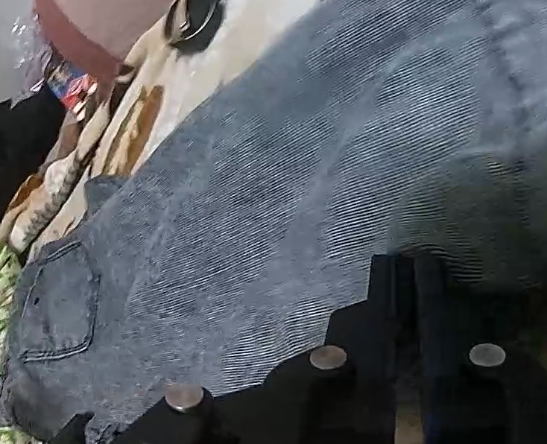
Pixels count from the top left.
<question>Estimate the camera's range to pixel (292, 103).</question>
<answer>192 millimetres</answer>
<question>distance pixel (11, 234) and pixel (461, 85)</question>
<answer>705 millimetres</answer>
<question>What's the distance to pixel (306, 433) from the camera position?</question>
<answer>68 millimetres</answer>
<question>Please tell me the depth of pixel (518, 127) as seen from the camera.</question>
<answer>123 millimetres</answer>
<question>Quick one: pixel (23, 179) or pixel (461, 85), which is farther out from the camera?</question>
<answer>pixel (23, 179)</answer>
